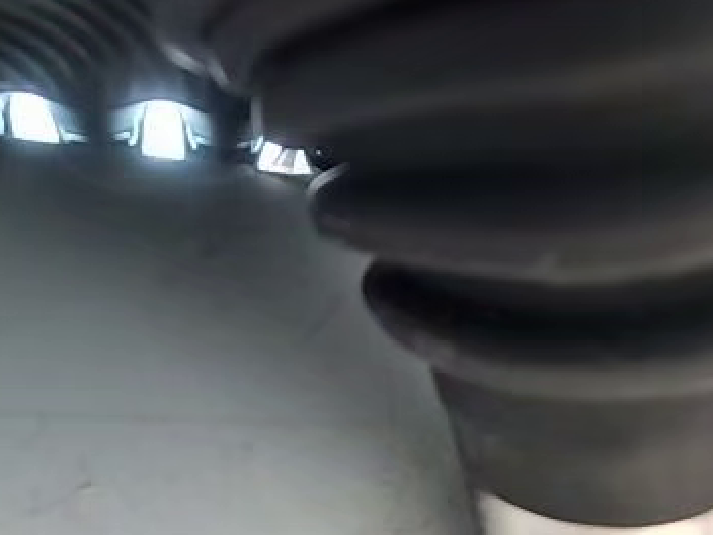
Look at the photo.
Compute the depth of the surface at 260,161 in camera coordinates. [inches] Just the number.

3.5

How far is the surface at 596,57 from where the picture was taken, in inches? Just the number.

2.1

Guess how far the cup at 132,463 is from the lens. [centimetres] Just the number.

6.8

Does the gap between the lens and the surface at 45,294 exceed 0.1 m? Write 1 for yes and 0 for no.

0

